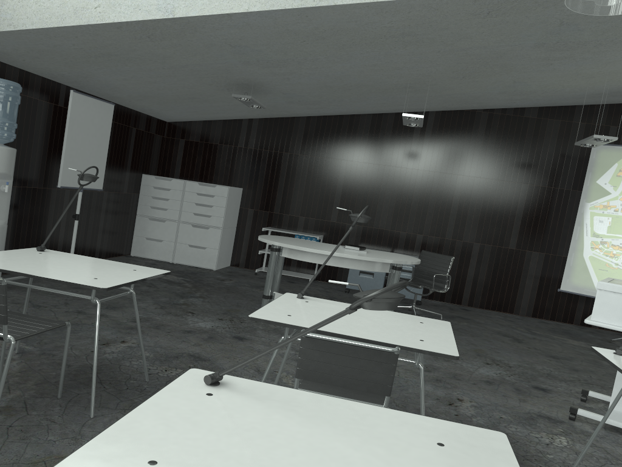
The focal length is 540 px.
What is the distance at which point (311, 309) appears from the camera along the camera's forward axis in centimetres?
264

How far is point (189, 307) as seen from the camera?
5.09m

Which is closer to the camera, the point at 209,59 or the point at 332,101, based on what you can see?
the point at 209,59

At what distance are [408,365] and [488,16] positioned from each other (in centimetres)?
265

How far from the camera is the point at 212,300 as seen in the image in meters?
5.54

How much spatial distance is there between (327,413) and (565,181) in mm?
6666

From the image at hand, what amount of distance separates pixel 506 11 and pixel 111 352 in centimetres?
354

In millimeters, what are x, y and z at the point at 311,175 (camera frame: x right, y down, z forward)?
(4, -830, 7705)

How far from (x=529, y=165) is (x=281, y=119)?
3.47 m

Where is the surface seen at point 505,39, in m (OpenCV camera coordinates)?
(1.56, -1.56, 4.32)

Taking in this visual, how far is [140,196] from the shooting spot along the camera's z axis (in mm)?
7555

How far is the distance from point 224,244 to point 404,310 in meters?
2.69

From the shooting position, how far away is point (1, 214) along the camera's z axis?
4540mm

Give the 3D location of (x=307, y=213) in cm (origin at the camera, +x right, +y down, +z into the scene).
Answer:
(-6, -29, 774)

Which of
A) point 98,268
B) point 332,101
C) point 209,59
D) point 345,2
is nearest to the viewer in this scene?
point 98,268

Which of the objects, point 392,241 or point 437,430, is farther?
point 392,241

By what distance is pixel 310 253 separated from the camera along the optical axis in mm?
4872

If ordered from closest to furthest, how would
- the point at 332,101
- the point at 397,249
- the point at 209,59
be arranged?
the point at 209,59
the point at 332,101
the point at 397,249

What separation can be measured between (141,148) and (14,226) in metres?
2.47

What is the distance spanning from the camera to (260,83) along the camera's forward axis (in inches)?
226

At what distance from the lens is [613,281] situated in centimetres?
362

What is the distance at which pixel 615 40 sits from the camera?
436 cm

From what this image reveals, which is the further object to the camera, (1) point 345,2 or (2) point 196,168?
(2) point 196,168
